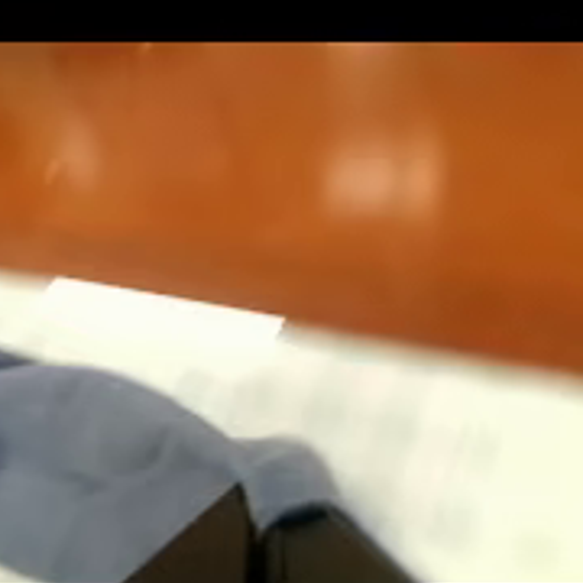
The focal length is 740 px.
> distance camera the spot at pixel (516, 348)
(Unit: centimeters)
Roughly 71.1 centimeters from the viewpoint.
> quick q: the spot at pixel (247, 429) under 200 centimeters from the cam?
yes
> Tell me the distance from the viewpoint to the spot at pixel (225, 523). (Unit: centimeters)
The depth is 15.6 centimeters.
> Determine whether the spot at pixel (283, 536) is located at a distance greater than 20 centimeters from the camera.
no
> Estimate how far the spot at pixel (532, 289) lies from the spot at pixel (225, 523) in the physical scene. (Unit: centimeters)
Best guess: 63.5 centimeters.
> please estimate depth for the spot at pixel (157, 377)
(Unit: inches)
It's 31.0 inches away.
